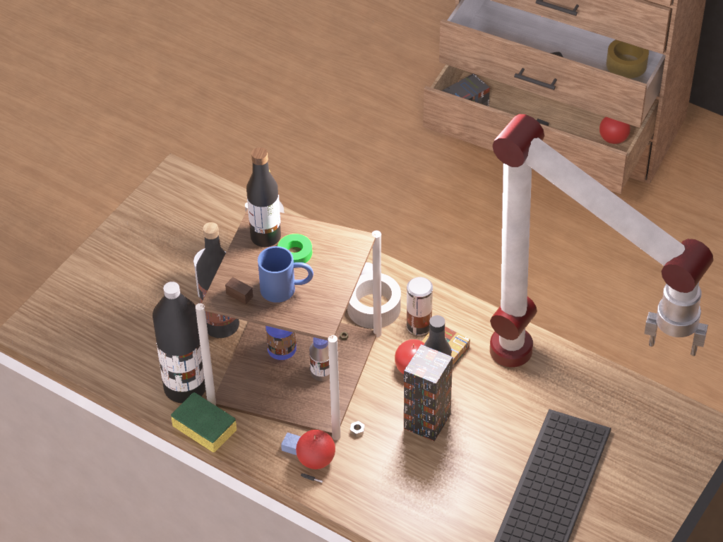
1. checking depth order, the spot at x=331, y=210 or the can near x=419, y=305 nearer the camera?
The can near x=419, y=305
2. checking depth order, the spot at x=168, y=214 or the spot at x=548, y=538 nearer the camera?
The spot at x=548, y=538
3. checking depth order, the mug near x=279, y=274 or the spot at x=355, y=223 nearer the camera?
The mug near x=279, y=274
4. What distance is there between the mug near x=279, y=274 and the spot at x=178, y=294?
0.22 m
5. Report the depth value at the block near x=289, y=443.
3.69 m
